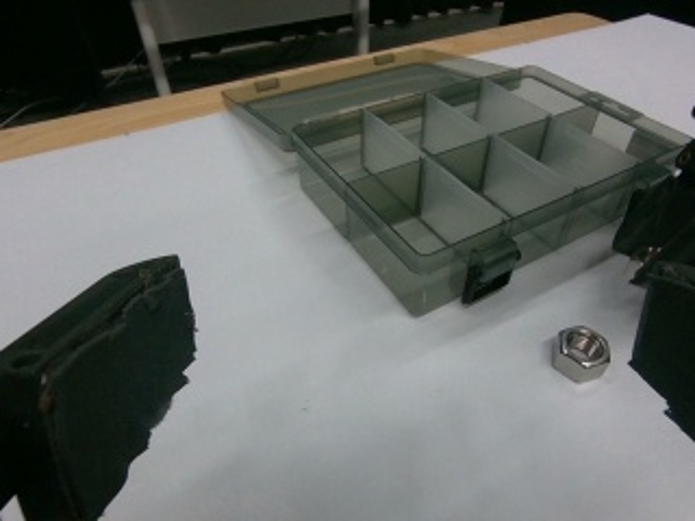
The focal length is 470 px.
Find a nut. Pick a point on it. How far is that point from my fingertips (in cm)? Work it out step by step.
Where the fingertips would meet: pixel (407, 292), depth ≈ 11.4 cm
Nut: pixel (583, 348), depth ≈ 19.9 cm
Forward = object depth - fingertip depth = 19.9 - 11.4 = 8.5 cm
Right of the fingertips ≈ 8.2 cm
Down from the fingertips ≈ 3.0 cm
Distance = √(forward² + right² + down²) = √(8.5² + 8.2² + 3.0²) = 12.2 cm
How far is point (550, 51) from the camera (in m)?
0.474
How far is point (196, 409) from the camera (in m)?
0.189
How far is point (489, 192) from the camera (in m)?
0.287
